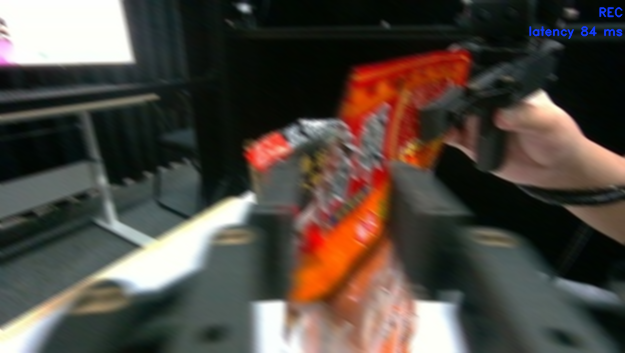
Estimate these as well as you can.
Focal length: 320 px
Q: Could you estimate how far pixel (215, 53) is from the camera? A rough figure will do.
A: Close to 1.4 m.
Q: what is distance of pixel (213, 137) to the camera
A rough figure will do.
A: Its depth is about 1.5 m.
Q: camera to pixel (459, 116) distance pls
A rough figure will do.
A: Pixel (459, 116) sits about 0.2 m away.
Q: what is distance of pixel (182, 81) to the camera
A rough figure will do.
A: Looks like 1.3 m.
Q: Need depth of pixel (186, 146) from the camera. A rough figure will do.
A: That's 1.7 m.
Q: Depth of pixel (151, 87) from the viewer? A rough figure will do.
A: Depth: 1.2 m.
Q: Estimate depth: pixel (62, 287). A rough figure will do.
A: Estimated at 1.3 m.
